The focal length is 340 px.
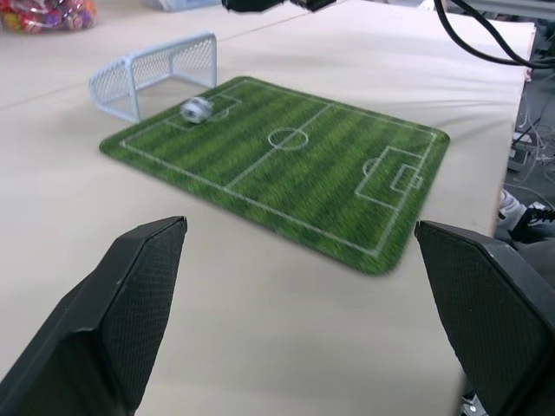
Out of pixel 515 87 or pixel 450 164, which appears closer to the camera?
pixel 450 164

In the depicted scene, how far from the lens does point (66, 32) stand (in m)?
0.529

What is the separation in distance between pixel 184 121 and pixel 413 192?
199mm

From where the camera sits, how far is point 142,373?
0.229ft

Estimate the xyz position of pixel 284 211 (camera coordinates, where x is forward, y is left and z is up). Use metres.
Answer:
(0.213, -0.004, -0.002)

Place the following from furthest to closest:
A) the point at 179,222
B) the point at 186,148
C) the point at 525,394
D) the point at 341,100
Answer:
the point at 341,100, the point at 186,148, the point at 179,222, the point at 525,394

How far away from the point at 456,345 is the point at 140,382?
0.235 ft

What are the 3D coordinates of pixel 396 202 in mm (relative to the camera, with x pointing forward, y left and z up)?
(227, -79, 4)

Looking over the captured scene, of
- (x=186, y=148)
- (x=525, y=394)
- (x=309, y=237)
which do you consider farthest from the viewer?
(x=186, y=148)

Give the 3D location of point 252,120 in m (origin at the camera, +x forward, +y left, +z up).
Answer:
(0.308, 0.022, 0.080)

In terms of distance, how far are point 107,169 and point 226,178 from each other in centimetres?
8.7

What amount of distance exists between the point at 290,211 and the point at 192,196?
0.066 m

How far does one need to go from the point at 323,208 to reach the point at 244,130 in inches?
4.62

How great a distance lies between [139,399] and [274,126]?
10.18 inches

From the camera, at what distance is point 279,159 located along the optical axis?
26.0 cm

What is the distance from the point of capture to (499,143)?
304mm

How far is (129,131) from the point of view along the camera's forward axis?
283 millimetres

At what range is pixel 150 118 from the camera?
0.301 metres

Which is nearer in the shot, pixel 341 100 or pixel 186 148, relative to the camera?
pixel 186 148

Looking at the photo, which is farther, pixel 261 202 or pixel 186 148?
pixel 186 148

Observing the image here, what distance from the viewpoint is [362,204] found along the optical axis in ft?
0.731

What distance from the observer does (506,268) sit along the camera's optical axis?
0.068 m

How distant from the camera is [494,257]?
70 millimetres
